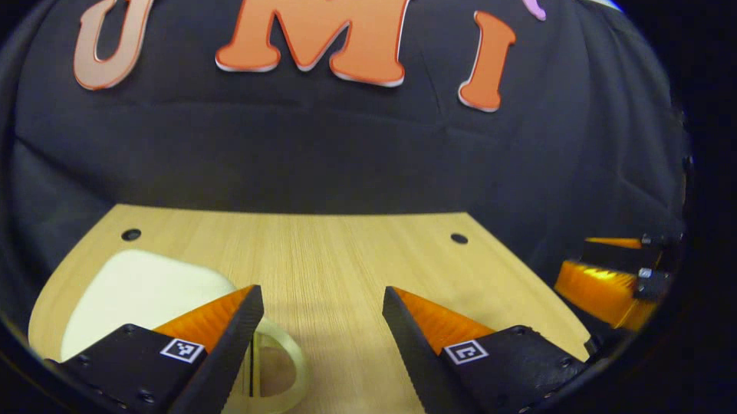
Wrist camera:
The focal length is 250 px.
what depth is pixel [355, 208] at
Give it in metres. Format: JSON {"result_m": 0.605}
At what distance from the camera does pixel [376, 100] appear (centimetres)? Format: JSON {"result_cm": 44.4}
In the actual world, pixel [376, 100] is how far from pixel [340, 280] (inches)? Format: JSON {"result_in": 15.6}
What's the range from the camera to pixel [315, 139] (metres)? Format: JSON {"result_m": 0.480}
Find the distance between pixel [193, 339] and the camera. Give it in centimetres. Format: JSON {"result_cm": 6.7}
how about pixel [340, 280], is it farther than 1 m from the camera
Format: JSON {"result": false}
